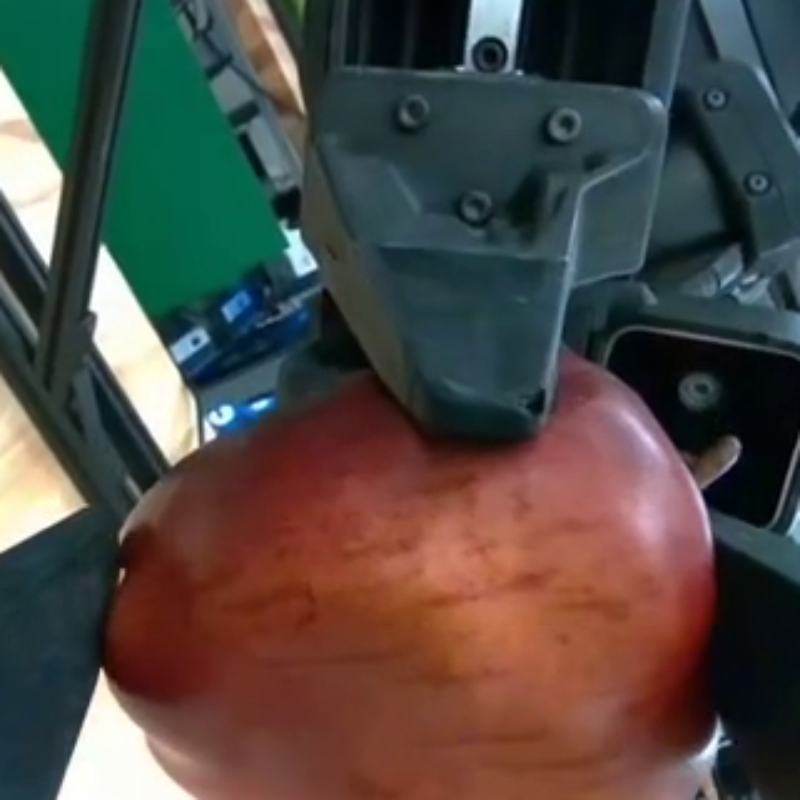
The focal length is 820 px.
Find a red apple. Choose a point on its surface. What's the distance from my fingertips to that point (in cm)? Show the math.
Where the fingertips would meet: pixel (411, 550), depth: about 10.9 cm
Red apple: pixel (407, 631), depth: about 8.3 cm
Forward = object depth - fingertip depth = 8.3 - 10.9 = -2.6 cm
Right of the fingertips: about -0.3 cm
Down from the fingertips: about 0.4 cm
Distance = sqrt(forward^2 + right^2 + down^2) = sqrt((-2.6)^2 + (-0.3)^2 + 0.4^2) = 2.6 cm
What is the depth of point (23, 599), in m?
0.08
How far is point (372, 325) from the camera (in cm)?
9.5
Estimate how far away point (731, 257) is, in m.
0.21
